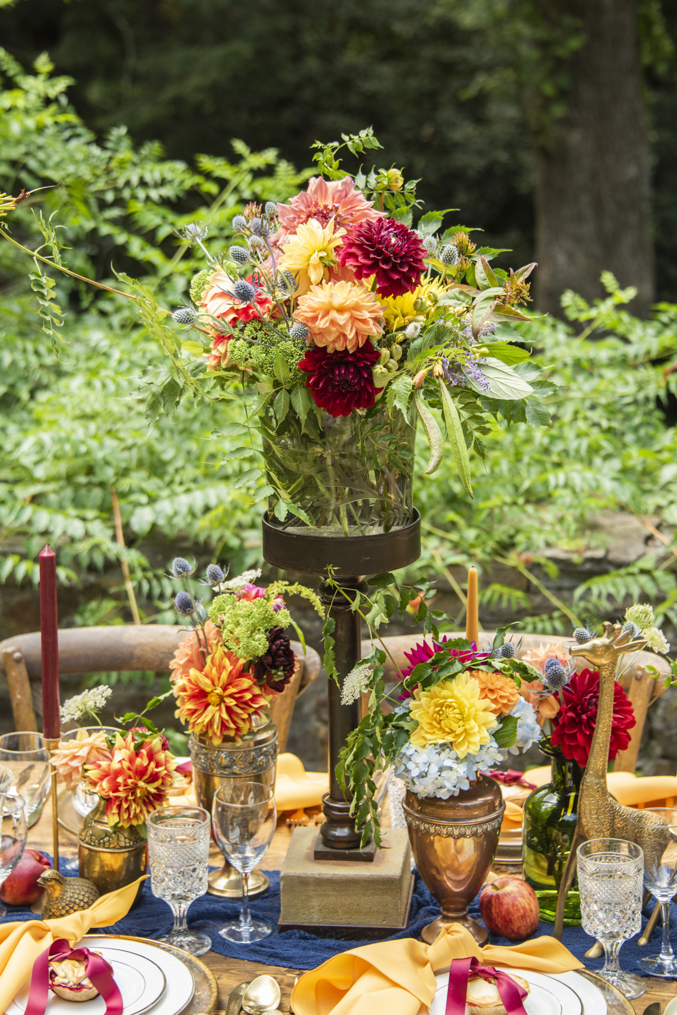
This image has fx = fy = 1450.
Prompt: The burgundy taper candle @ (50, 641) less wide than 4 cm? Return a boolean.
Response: true

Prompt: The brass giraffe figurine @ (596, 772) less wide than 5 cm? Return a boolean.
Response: false

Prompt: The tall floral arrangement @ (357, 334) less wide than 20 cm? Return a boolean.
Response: false

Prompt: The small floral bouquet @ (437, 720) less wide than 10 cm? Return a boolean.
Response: false

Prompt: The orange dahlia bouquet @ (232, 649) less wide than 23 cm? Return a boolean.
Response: true

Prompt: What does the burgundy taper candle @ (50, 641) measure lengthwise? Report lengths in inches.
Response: 9.6 in or so.

